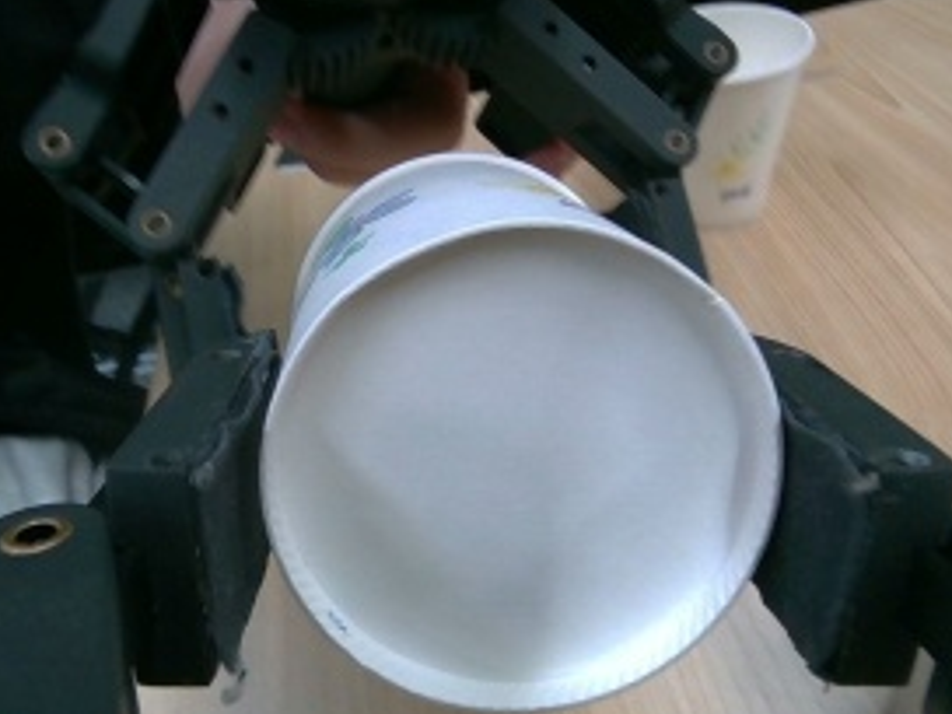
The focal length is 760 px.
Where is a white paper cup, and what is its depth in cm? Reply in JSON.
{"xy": [523, 425], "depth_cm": 7.7}
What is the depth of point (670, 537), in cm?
8.0
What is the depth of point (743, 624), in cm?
22.8
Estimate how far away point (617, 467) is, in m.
0.079
